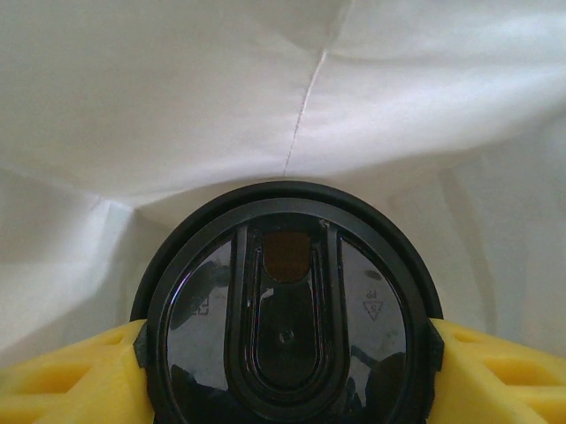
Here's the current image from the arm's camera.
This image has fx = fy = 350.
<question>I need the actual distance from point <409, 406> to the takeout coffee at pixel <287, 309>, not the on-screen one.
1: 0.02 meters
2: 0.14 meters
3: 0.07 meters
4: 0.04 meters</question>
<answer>4: 0.04 meters</answer>
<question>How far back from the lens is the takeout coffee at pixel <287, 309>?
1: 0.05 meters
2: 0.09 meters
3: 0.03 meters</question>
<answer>2: 0.09 meters</answer>
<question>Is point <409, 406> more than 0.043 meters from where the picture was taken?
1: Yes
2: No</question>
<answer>1: Yes</answer>
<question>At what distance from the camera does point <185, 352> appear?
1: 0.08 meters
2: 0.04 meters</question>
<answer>1: 0.08 meters</answer>
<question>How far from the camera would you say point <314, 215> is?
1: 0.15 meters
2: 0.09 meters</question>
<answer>2: 0.09 meters</answer>
